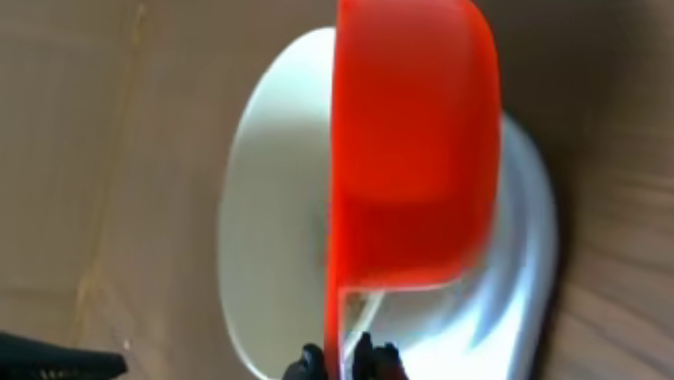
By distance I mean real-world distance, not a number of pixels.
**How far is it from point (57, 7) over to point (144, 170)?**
approx. 30.9 centimetres

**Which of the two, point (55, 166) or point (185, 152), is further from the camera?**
point (55, 166)

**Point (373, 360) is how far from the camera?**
approx. 8.5 centimetres

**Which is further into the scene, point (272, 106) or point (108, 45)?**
point (108, 45)

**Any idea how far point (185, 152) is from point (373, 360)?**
approx. 69.4 centimetres

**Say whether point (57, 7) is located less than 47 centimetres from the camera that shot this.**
no

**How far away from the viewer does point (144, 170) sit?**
approx. 87.4 centimetres

